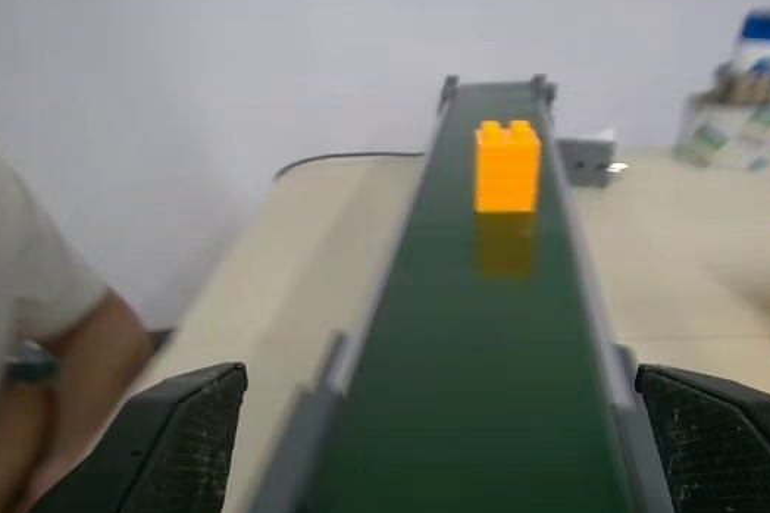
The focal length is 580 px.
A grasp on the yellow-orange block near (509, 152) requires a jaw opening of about 30 mm.
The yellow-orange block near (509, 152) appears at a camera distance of 273 mm.
